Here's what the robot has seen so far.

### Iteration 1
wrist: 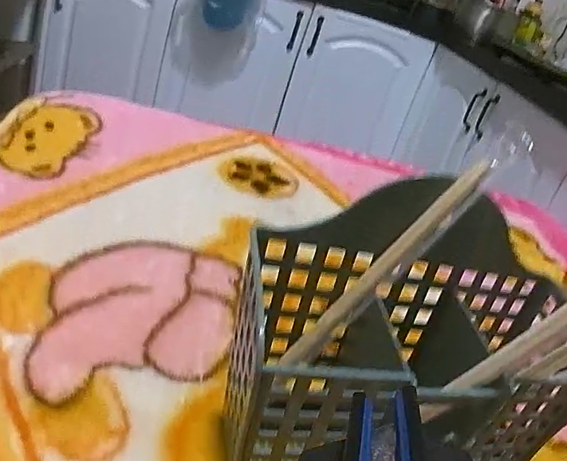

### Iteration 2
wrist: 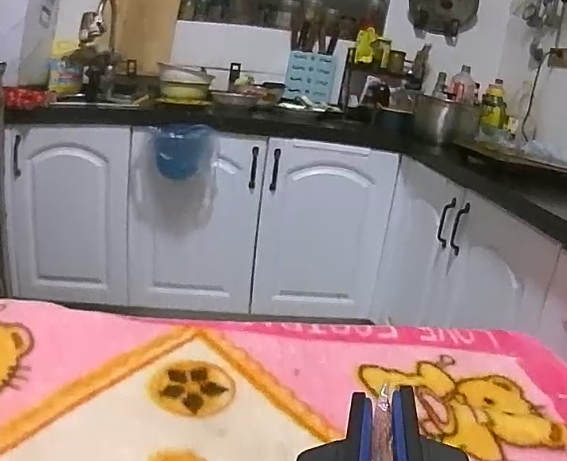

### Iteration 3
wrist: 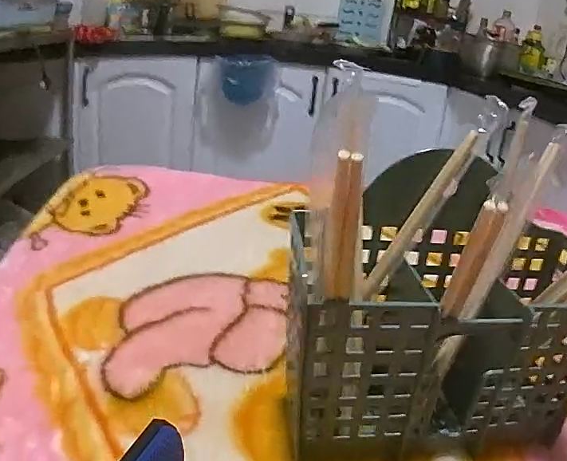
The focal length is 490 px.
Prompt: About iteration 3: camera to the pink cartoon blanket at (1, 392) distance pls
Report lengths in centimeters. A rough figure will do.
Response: 28 cm.

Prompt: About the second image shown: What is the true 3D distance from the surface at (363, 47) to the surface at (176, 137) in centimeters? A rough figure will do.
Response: 89 cm.

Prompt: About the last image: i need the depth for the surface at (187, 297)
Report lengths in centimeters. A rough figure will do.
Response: 41 cm.

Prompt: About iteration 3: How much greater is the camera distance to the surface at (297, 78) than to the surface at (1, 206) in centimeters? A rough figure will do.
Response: 29 cm.

